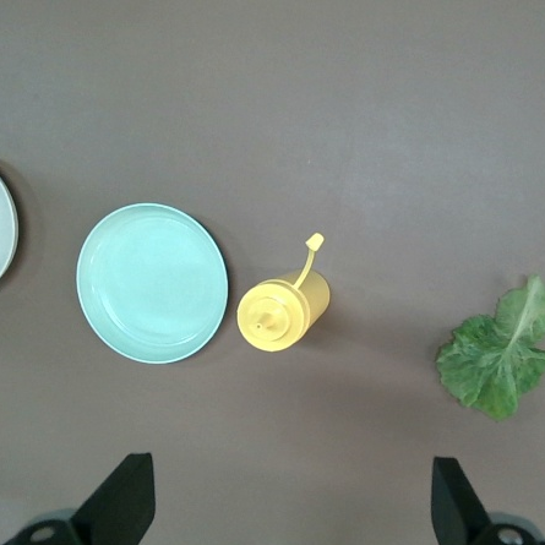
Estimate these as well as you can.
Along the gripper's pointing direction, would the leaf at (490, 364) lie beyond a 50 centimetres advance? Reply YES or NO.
NO.

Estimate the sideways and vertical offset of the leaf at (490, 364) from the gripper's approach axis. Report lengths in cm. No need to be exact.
Right: 20 centimetres, then down: 6 centimetres.

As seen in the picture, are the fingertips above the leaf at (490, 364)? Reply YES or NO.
NO.

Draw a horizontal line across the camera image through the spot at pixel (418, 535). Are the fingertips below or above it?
Above.

